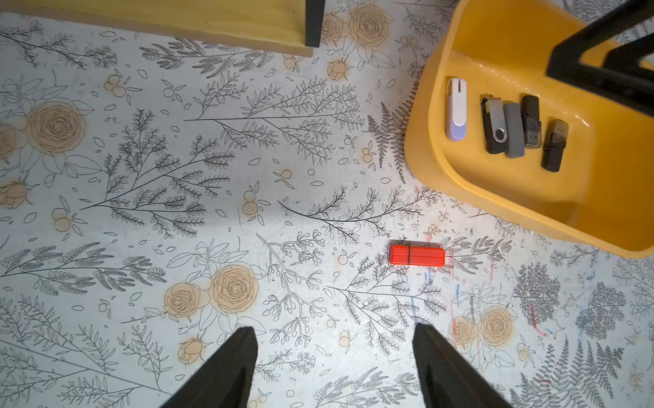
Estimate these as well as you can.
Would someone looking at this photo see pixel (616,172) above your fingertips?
yes
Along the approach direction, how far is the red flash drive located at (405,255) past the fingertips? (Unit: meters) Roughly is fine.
0.11 m
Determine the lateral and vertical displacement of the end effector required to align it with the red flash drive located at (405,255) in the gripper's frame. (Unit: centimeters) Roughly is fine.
7 cm right, 5 cm down
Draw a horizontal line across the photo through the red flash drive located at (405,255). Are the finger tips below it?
yes
